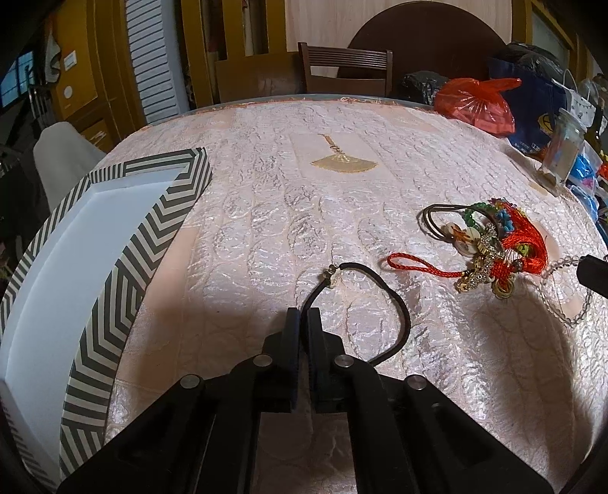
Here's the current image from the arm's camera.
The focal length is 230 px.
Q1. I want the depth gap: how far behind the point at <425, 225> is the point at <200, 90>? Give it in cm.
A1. 59.3 centimeters

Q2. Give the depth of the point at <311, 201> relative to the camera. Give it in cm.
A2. 19.6 centimeters

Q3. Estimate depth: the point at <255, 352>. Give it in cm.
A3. 11.5 centimeters

